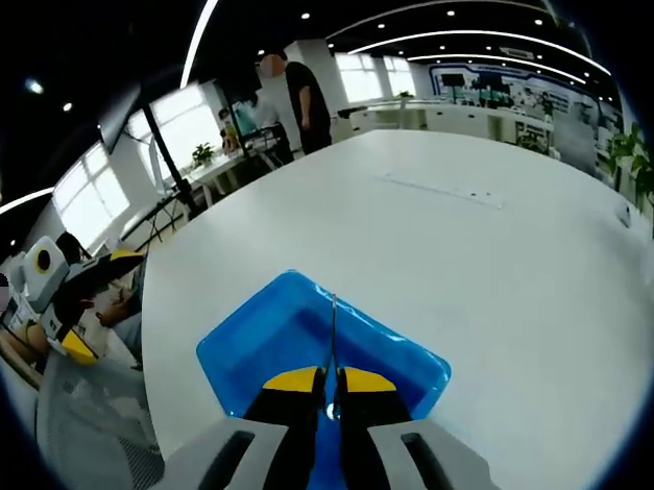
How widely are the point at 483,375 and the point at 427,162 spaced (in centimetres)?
50.5

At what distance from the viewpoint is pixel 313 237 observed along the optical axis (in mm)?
340

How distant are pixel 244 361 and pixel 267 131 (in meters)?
2.183

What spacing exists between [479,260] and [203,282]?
0.406 metres

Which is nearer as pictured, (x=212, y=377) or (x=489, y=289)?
(x=212, y=377)

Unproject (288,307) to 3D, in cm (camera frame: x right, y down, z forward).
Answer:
(-3.9, 6.2, 21.4)

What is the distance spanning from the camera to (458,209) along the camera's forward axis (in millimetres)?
305

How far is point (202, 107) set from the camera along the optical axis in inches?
114.55

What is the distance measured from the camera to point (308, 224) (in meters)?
0.376

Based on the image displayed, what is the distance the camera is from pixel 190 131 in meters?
2.947

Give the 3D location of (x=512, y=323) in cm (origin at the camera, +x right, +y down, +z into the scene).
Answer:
(17.5, 7.0, 14.2)

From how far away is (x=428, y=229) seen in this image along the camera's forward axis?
28.4 centimetres

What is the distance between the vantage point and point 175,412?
0.145 metres

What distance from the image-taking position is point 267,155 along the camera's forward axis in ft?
6.747

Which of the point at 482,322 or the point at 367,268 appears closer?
the point at 482,322

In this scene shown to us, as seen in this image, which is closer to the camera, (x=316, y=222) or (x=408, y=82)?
(x=316, y=222)

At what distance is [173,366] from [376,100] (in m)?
5.802

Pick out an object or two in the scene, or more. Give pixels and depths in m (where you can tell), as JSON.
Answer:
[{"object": "tweezers", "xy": [333, 339]}, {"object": "container", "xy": [253, 349], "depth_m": 0.195}]
